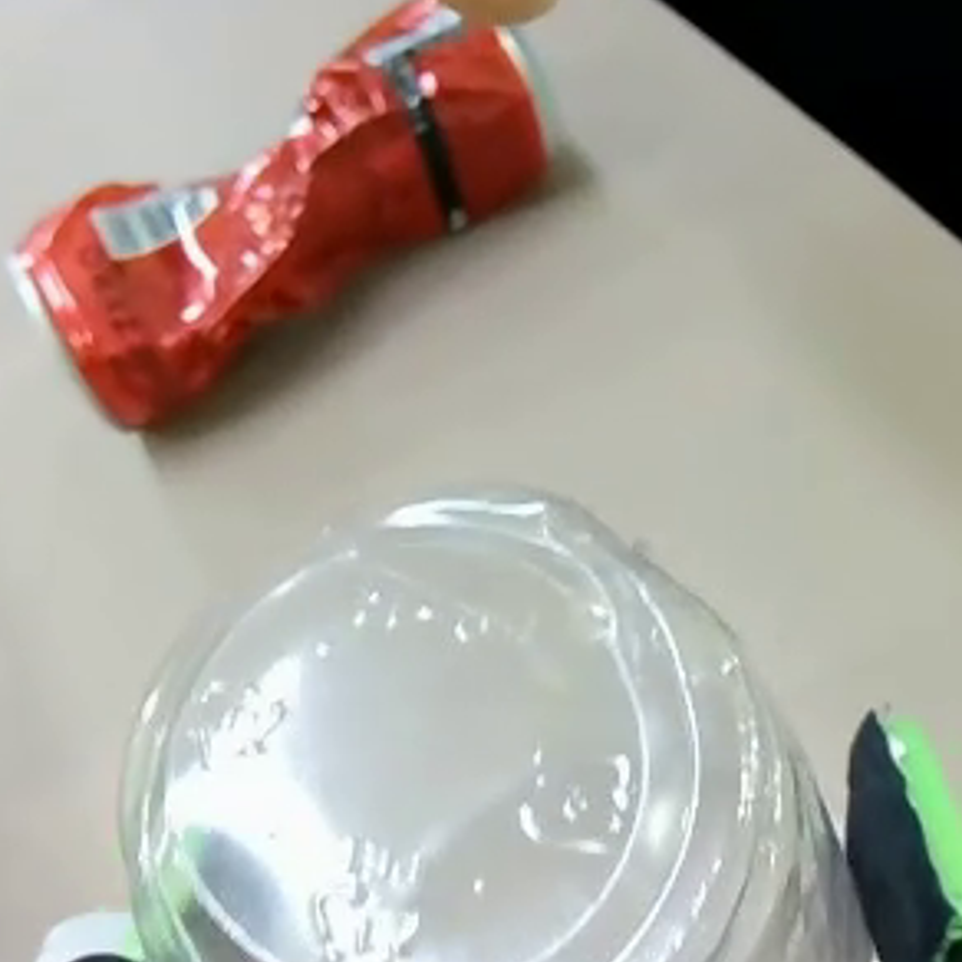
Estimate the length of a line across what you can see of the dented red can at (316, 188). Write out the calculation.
Real size ≈ 11.7 cm
Endpoints: (62, 347), (526, 57)
Apparent size = sqrt((526 - 62)^2 + (347 - 57)^2) = 547 px
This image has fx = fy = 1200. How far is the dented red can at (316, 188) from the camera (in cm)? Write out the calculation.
Distance from the camera = focal length * real size / apparent size = 1200 * 11.7 / 547 = 25.7 cm
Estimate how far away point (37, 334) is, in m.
0.31
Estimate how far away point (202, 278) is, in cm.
24.8
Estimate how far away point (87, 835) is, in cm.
21.8
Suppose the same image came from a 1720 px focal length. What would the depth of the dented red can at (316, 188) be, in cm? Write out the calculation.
Distance from the camera = focal length * real size / apparent size = 1720 * 11.7 / 547 = 36.8 cm
